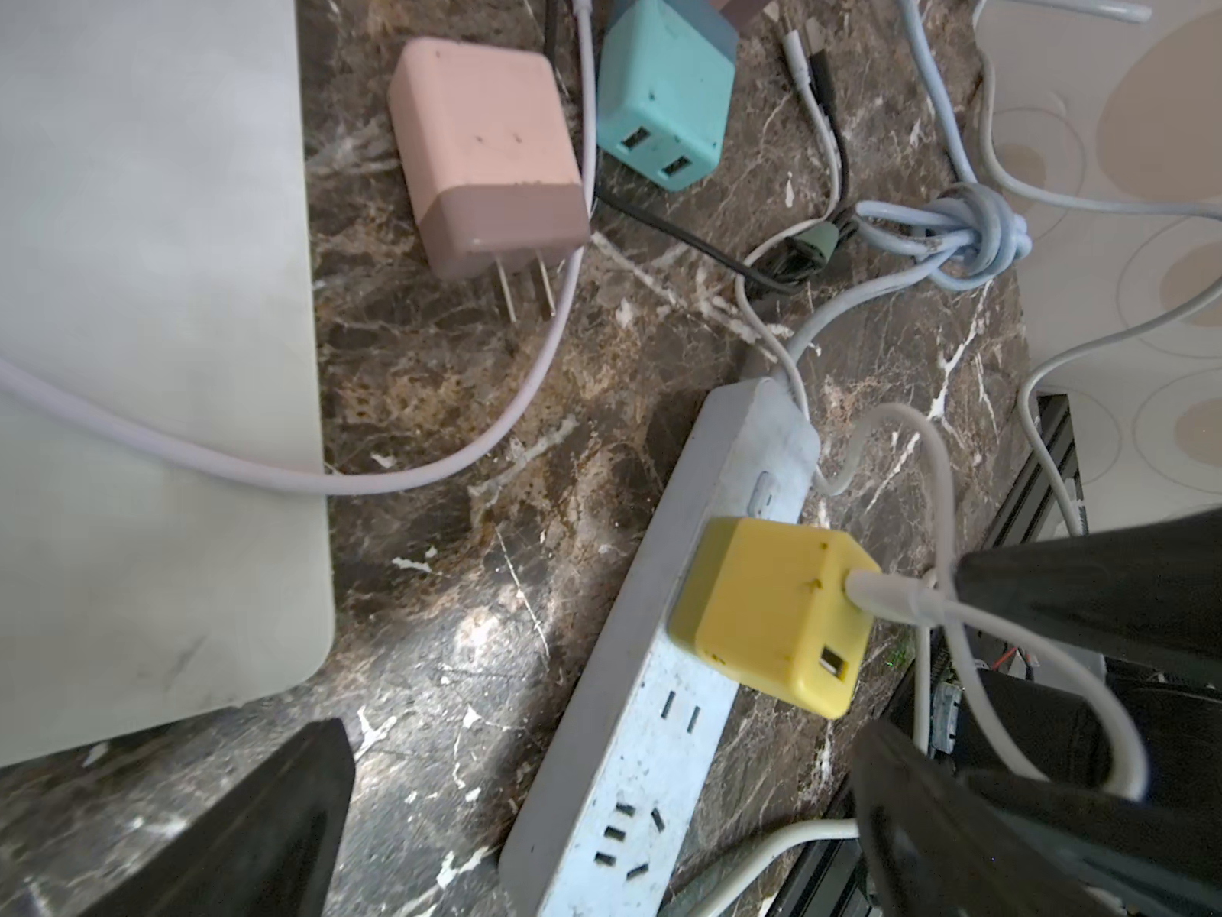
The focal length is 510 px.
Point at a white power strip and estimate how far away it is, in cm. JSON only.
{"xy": [589, 854], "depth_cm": 14.0}
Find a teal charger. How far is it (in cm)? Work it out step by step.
Pixel: (670, 46)
Edges: (598, 81), (730, 101)
Size in pixels = √((730 - 598)² + (101 - 81)²) = 134 px
Physical size ≈ 4.4 cm
Distance from the camera = focal length · physical size / size in pixels = 510 · 4.4 / 134 = 16.7 cm
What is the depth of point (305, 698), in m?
0.125
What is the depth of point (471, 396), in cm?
14.9
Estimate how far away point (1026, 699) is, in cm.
27.1
